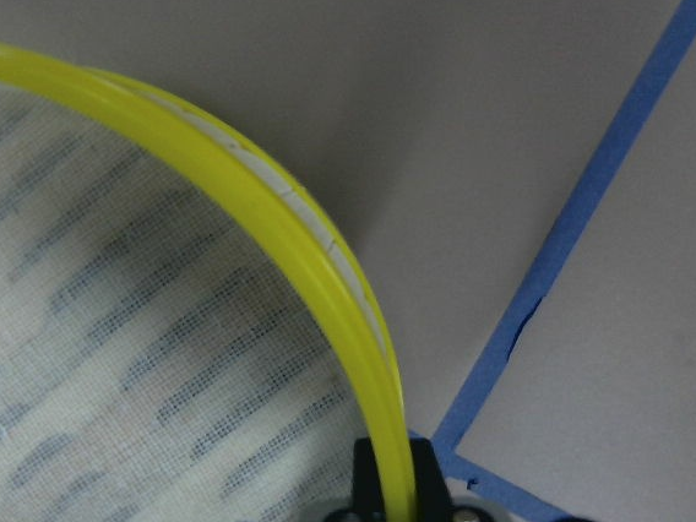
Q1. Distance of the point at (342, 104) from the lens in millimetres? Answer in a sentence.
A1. The camera is separated from the point at (342, 104) by 184 millimeters.

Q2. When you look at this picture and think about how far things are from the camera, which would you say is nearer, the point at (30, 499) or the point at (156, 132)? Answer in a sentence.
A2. Between the point at (30, 499) and the point at (156, 132), the lens is nearest to the point at (156, 132).

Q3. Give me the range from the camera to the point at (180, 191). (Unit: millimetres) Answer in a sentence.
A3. Measured from the camera, the point at (180, 191) is 162 millimeters away.

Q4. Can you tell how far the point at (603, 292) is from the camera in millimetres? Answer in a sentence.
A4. The point at (603, 292) has a depth from the camera of 192 millimeters.

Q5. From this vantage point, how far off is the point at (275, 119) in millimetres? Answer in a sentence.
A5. From the viewpoint of this photo, the point at (275, 119) is 185 millimeters away.

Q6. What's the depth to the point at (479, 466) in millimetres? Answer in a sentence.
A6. The point at (479, 466) has a depth from the camera of 201 millimeters.

